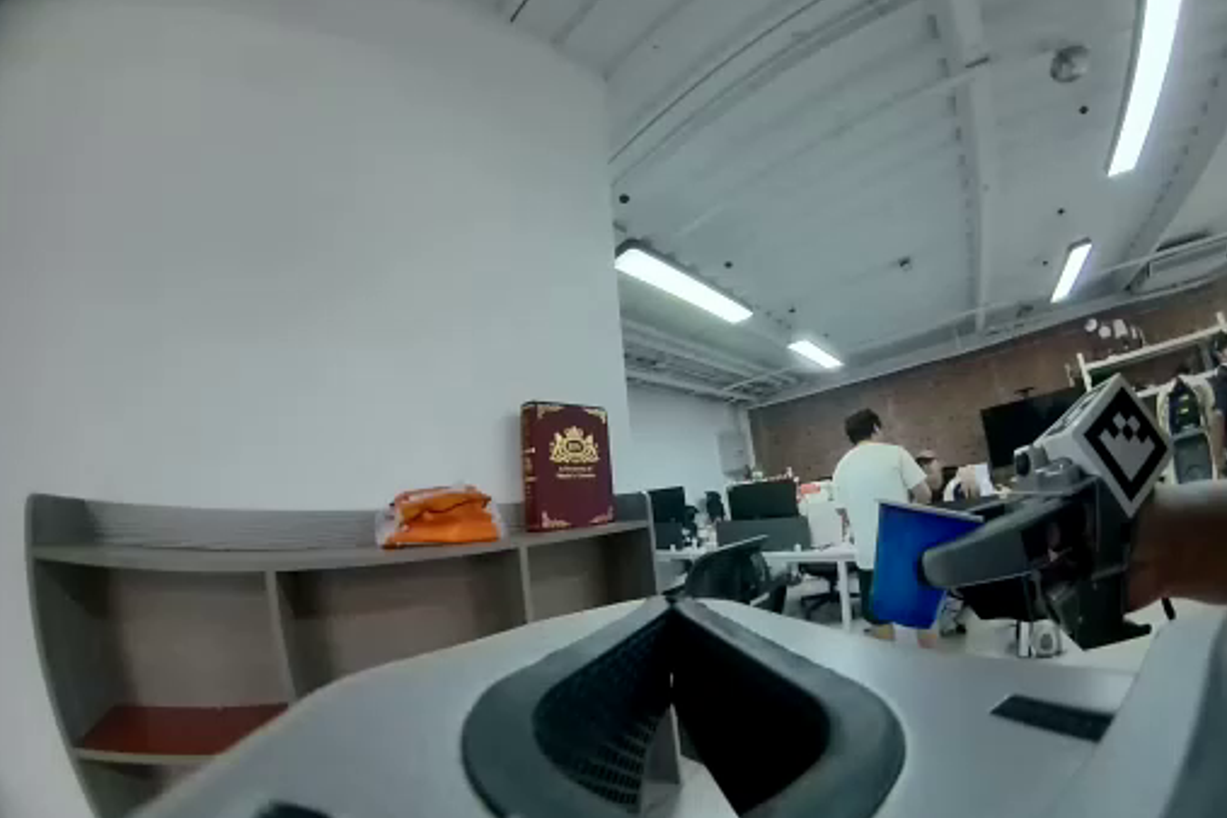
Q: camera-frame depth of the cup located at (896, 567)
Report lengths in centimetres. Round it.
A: 19 cm.
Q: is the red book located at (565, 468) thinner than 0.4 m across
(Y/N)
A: Y.
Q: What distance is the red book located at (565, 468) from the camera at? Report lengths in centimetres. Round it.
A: 62 cm.
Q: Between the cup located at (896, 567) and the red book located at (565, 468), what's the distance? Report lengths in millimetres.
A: 532 mm.
